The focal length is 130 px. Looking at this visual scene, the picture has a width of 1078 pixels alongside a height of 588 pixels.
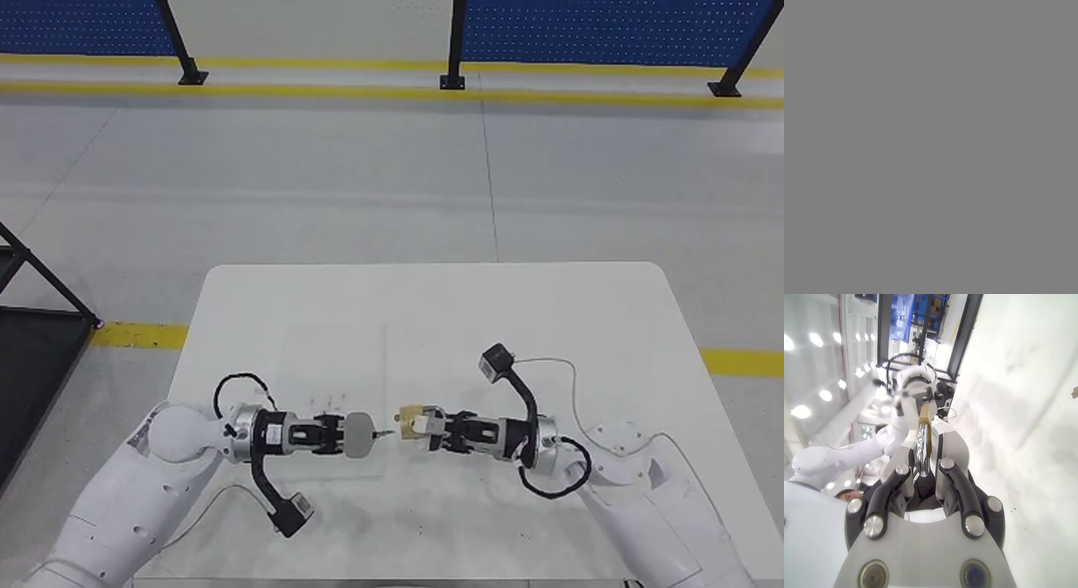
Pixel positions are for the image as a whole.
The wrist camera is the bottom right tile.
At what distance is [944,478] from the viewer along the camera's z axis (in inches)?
3.34

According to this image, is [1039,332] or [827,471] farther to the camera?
[827,471]

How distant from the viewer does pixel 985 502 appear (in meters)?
0.074

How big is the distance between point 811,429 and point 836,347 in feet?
8.915

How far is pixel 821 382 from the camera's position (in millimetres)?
3717

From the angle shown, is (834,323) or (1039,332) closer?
(1039,332)

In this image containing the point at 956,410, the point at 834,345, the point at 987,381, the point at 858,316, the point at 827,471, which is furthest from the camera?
the point at 858,316

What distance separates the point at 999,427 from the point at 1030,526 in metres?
0.168

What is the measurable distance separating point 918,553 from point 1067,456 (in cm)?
18.6

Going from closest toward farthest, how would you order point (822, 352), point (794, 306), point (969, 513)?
point (969, 513), point (794, 306), point (822, 352)

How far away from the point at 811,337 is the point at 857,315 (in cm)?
210.5

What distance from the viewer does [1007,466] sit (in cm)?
23.7

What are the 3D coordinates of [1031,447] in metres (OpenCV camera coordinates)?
(0.146, 0.010, 0.192)

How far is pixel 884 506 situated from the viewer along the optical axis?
6.5 cm

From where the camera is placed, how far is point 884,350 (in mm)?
1135

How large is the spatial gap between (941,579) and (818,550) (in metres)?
0.326

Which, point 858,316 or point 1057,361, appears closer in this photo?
point 1057,361

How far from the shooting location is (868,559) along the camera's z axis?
0.049 meters

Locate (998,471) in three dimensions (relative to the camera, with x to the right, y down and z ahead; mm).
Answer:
(127, 57, 256)

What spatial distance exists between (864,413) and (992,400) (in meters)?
5.934

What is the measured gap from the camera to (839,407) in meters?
4.643

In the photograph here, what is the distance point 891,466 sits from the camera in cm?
9.1

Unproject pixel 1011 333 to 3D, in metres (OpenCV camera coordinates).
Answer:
(0.158, -0.212, 0.244)
